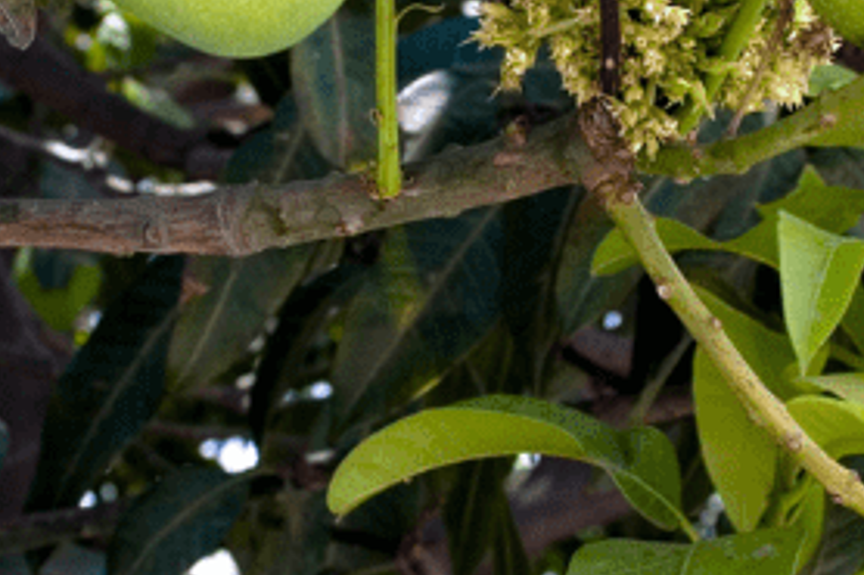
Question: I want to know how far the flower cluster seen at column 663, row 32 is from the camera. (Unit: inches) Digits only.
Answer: 33.9

